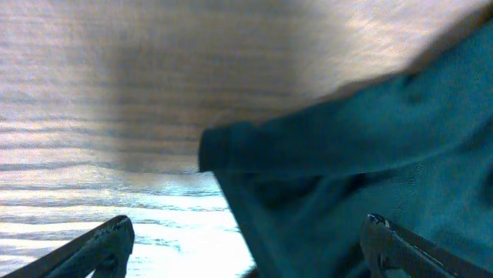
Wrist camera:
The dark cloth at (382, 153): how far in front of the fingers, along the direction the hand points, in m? Approximately 0.072 m
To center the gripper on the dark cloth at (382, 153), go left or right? Right
